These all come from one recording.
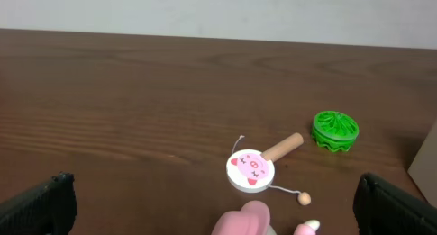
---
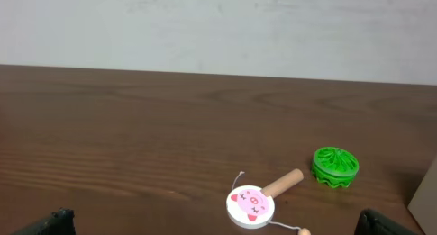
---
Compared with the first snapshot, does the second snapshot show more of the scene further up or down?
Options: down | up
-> up
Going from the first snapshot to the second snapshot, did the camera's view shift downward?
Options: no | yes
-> no
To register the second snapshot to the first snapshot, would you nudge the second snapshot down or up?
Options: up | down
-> up
